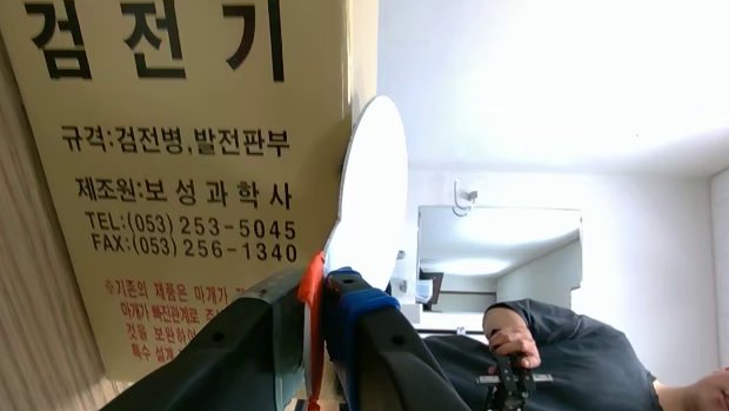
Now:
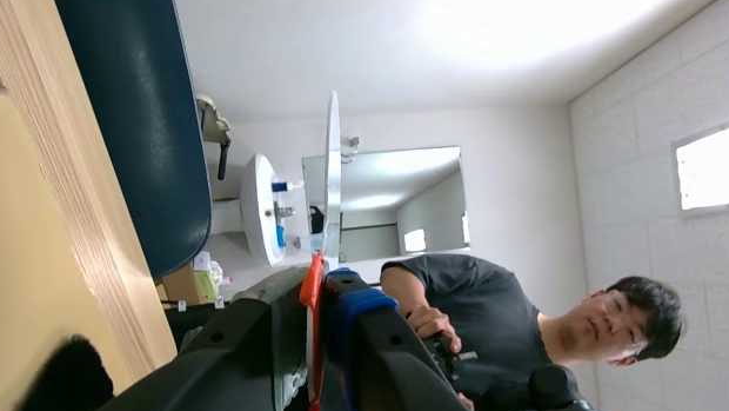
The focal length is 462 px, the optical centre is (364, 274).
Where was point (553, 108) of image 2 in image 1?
[691, 182]
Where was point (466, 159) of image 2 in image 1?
[586, 227]
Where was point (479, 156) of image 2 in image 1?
[601, 225]
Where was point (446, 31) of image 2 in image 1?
[583, 93]
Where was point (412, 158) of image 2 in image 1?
[529, 219]
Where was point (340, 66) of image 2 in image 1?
[471, 121]
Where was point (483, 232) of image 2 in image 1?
[599, 303]
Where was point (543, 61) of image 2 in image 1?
[685, 131]
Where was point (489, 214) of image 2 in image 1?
[607, 285]
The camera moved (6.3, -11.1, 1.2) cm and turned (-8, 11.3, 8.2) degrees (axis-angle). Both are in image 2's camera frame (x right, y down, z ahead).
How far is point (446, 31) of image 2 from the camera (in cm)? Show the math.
Match in image 1: (583, 93)
Lens distortion: small
Without the rotation = (583, 93) rotated by (8, -11.3, -8.2) degrees = (459, 5)
Parallax in y = 5 − 31 = -26 px
Pixels from centre = 5 − 274 = -269 px
Depth = (focal length × move down − pixels from centre × move ahead) ÷ parallax = (462 × (-11.1) − (-269) × 1.2) ÷ (-26) = (-5128.2 − (-322.8)) ÷ (-26) = -4805.4 ÷ (-26) = 184.8 cm
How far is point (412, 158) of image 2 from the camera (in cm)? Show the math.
Match in image 1: (529, 219)
Lens distortion: small
Without the rotation = (529, 219) rotated by (8, -11.3, -8.2) degrees = (422, 140)
Parallax in y = 140 − 158 = -18 px
Pixels from centre = 140 − 274 = -134 px
Depth = (focal length × move down − pixels from centre × move ahead) ÷ parallax = (462 × (-11.1) − (-134) × 1.2) ÷ (-18) = (-5128.2 − (-160.8)) ÷ (-18) = -4967.4 ÷ (-18) = 276.0 cm
